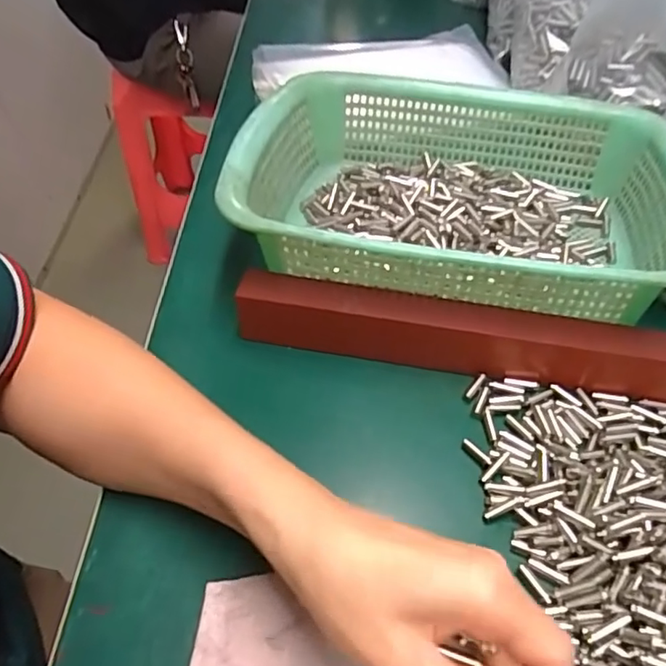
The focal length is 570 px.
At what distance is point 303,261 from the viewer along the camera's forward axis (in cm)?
35.6

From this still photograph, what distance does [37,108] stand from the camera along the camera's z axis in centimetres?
145.4

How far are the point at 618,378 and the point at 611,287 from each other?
0.196 ft

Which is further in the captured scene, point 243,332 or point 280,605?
point 243,332

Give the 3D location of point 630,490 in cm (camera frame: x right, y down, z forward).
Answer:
(15.0, 8.0, 26.7)

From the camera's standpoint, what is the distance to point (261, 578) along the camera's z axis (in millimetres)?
261

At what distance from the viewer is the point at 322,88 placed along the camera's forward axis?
0.478 metres

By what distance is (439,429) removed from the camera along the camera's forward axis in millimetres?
331

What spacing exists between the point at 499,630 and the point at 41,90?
155.0 centimetres

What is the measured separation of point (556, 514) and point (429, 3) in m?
0.836

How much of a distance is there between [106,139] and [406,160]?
1206 millimetres

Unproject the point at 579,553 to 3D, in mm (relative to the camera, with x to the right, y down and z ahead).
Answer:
(121, 108, 257)

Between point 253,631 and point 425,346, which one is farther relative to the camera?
point 425,346

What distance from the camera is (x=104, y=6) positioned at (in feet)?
4.015

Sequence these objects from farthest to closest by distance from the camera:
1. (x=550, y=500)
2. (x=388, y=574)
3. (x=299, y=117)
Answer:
(x=299, y=117), (x=550, y=500), (x=388, y=574)

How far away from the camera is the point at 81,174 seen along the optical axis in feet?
5.226

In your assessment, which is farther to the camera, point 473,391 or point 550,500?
point 473,391

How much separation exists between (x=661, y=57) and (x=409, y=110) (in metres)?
0.207

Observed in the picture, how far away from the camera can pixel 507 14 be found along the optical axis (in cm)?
69.7

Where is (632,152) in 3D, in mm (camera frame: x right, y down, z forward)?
(234, -138, 438)

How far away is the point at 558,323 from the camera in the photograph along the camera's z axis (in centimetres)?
33.3

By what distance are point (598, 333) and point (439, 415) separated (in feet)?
0.347

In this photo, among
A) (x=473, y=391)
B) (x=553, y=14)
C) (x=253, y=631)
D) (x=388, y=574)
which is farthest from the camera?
(x=553, y=14)
